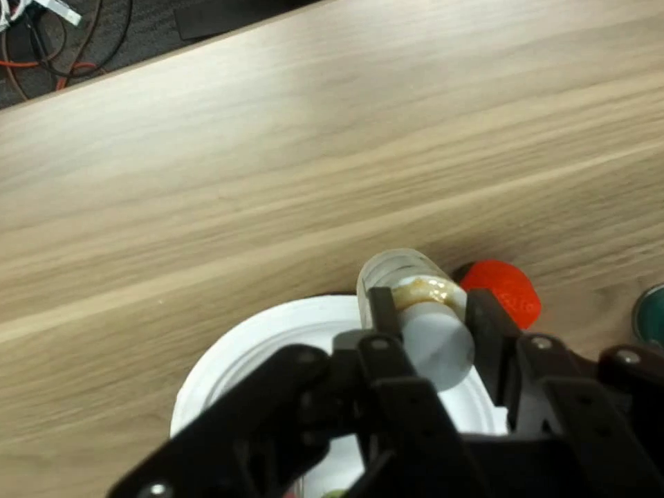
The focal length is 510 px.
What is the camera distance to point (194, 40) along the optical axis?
123.4 centimetres

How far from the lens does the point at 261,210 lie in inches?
11.88

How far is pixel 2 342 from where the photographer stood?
1.072ft

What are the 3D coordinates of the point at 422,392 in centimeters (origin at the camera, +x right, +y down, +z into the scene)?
(1.8, 2.8, 9.9)

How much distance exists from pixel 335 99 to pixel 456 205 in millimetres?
93

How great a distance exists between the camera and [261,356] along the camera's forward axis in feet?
1.04

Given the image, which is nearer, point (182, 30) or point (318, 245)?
point (318, 245)

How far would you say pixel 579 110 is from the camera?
28.3cm

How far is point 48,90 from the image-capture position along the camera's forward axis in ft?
4.35

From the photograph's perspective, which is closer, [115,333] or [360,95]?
[360,95]

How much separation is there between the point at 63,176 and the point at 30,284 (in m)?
0.07

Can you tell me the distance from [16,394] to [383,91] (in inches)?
11.92

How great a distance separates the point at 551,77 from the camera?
0.918 ft

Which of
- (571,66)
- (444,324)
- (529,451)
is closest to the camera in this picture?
(529,451)

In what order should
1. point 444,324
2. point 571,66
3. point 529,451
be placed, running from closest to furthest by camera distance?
1. point 529,451
2. point 444,324
3. point 571,66

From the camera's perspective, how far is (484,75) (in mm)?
280

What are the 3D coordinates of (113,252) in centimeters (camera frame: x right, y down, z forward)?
(-13.3, 0.2, 31.0)

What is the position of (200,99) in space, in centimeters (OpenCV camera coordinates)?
(-7.4, -8.4, 28.8)

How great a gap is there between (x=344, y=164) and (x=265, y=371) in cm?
19.7

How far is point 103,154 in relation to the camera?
29.6 cm

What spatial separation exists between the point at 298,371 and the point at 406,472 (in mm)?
41

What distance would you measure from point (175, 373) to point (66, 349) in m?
0.07

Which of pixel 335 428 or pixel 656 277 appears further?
pixel 656 277
